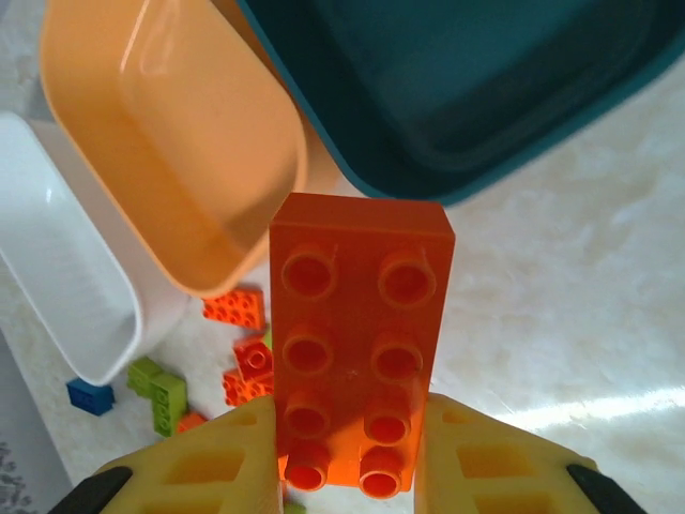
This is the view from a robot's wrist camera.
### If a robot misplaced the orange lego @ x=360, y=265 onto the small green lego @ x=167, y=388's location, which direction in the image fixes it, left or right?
right

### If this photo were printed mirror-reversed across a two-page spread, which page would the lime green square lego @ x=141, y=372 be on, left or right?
right

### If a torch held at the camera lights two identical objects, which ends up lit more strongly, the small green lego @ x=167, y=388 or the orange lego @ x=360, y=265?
the orange lego

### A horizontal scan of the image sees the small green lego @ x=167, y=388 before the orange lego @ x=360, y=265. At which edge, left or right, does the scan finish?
right

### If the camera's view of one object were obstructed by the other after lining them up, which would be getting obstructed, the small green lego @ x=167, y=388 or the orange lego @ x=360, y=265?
the small green lego

